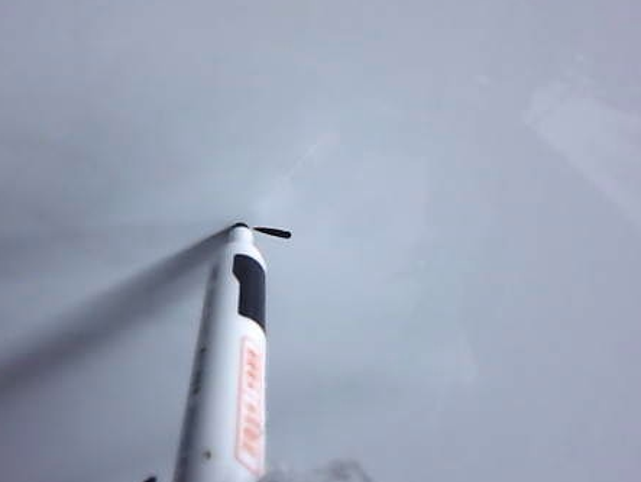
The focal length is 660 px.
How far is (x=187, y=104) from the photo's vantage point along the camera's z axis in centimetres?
17.9

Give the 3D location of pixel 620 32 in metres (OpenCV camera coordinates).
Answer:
(0.074, -0.052, 0.170)

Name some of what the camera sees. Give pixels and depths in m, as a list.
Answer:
- whiteboard (459, 106): 0.179 m
- marker pen (223, 397): 0.111 m
- short black stroke (272, 233): 0.195 m

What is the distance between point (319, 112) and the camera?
18.0 cm

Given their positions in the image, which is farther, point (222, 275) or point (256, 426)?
point (222, 275)

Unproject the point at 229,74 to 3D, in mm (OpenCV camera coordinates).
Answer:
(-25, -45, 176)

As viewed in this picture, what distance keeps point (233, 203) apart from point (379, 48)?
0.059 meters

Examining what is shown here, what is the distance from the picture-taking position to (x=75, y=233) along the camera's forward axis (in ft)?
0.640

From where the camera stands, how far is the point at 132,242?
0.644 feet

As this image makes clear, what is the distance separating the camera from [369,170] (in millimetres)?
187

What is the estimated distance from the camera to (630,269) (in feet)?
0.644

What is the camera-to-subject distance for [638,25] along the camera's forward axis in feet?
0.554

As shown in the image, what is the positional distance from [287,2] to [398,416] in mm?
137

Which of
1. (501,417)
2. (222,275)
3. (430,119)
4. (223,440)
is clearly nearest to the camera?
(223,440)

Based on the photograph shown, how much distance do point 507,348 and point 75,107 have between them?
0.486 ft

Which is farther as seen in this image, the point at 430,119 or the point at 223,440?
the point at 430,119

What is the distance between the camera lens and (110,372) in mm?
214
